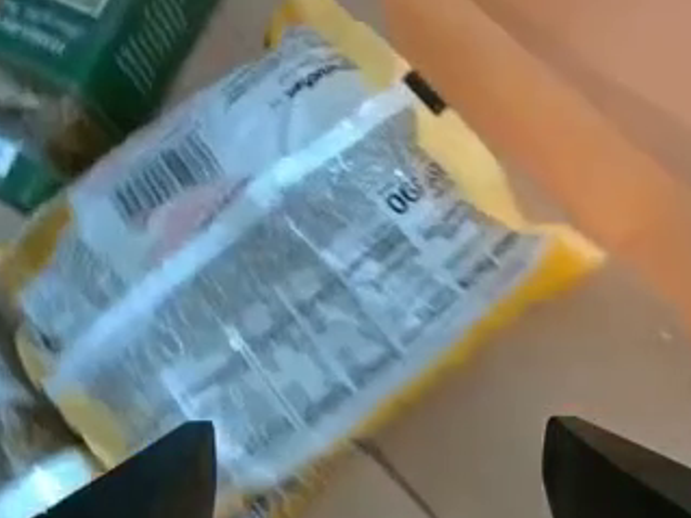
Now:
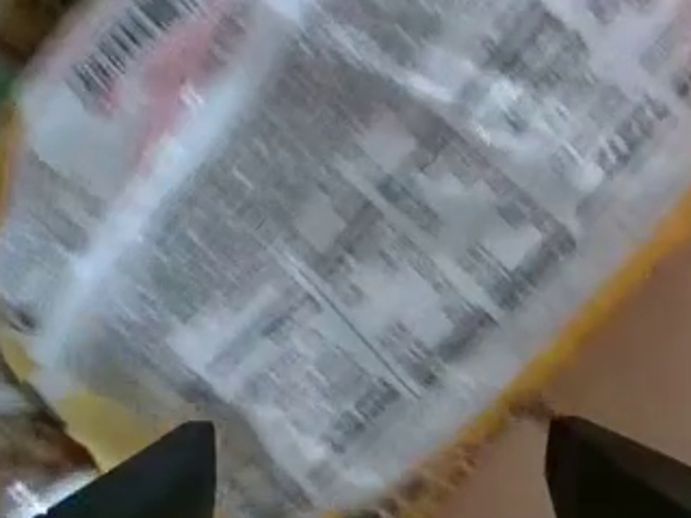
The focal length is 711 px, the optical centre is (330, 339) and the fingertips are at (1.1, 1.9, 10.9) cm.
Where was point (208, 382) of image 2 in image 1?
[179, 404]
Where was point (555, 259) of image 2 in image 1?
[388, 362]
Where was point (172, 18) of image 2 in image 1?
[189, 181]
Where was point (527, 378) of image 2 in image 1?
[367, 428]
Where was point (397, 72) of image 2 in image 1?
[317, 247]
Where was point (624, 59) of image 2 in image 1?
[437, 263]
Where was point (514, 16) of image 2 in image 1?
[384, 231]
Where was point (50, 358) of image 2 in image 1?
[65, 373]
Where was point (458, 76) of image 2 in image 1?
[350, 256]
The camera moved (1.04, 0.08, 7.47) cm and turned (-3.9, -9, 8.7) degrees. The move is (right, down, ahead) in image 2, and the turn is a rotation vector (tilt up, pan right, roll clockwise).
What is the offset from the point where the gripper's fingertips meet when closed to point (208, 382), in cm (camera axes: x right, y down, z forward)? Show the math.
Same point in image 1: (179, 404)
Lens distortion: small
Without the rotation = (179, 404) rotated by (3.9, 9, -8.7) degrees = (300, 368)
Shift in x = 300 − 208 = 92 px
Pixels from centre = 300 − 330 = -30 px
Depth = (focal length × move right − pixels from centre × move ahead) / shift = (711 × 1.04 − (-30) × 7.47) / 92 = (739.44 − (-224.1)) / 92 = 963.54 / 92 = 10.5 cm
Right of the camera = (x − centre x) × depth / focal length = (208 − 330) × 10.5 / 711 = -1.8 cm
Down from the camera = (y − centre y) × depth / focal length = (382 − 339) × 10.5 / 711 = 0.6 cm
From the fingertips = (right, down, depth) − fingertips = (-1.8, 0.6, 10.5) − (1.1, 1.9, 10.9) = (-2.9, -1.3, -0.4) cm
If I closed now, would that point be between the fingertips? maybe
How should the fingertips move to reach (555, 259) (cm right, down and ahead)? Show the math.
Same point in image 1: (388, 362)
Lens distortion: small
Without the rotation = (388, 362) rotated by (3.9, 9, -8.7) degrees = (502, 296)
Shift in x = 502 − 555 = -53 px
Pixels from centre = 502 − 330 = 172 px
Depth = (focal length × move right − pixels from centre × move ahead) / shift = (711 × 1.04 − 172 × 7.47) / (-53) = (739.44 − 1284.84) / (-53) = -545.4 / (-53) = 10.3 cm
Right of the camera = (x − centre x) × depth / focal length = (555 − 330) × 10.3 / 711 = 3.3 cm
Down from the camera = (y − centre y) × depth / focal length = (259 − 339) × 10.3 / 711 = -1.2 cm
From the fingertips = (right, down, depth) − fingertips = (3.3, -1.2, 10.3) − (1.1, 1.9, 10.9) = (2.2, -3.1, -0.6) cm
If I closed now, would that point be between the fingertips? no
